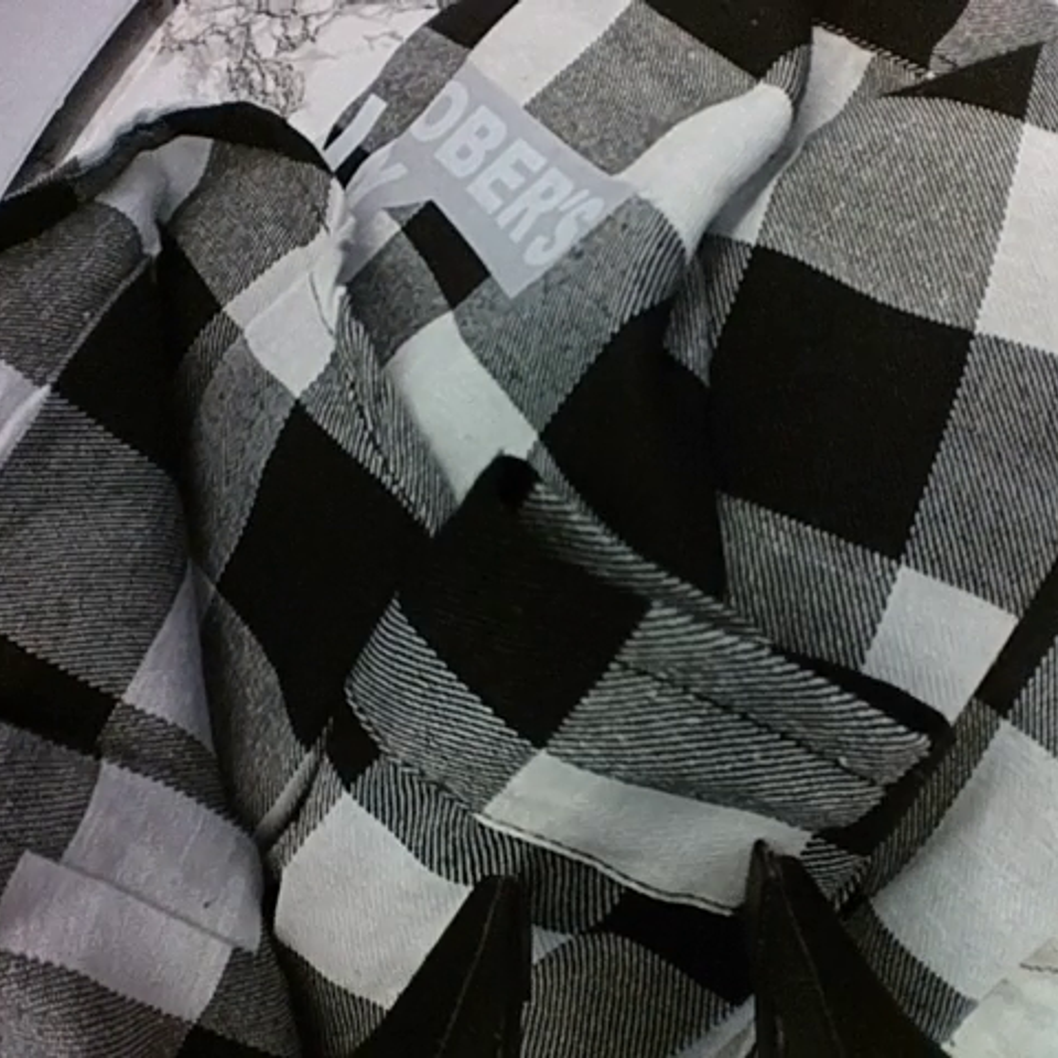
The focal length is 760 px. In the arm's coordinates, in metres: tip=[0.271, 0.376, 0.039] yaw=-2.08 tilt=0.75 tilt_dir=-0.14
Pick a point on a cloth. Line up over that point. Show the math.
Cloth: at (737, 424)
Where the gripper would land: (642, 900)
Offset right in the picture ≈ 0.014 m
Offset up in the picture ≈ 0.071 m
Picture right, in the arm's axes = (cos(yaw), sin(yaw)) = (cos(-2.08), sin(-2.08)) = (-0.487, -0.873)
Picture up, in the arm's axes = (-sin(yaw), cos(yaw)) = (0.873, -0.487)
Move = offset right × picture right + offset up × picture up = 0.014 × (-0.487, -0.873) + 0.071 × (0.873, -0.487) = (0.055, -0.047) m
New position = tip + move = (0.271, 0.376) + (0.055, -0.047) = (0.326, 0.329) m
Length of the move = √(0.055² + (-0.047)²) = 0.072 m
Already lined up (within 0.02 m)? 0.072 ≥ 0.02, so no
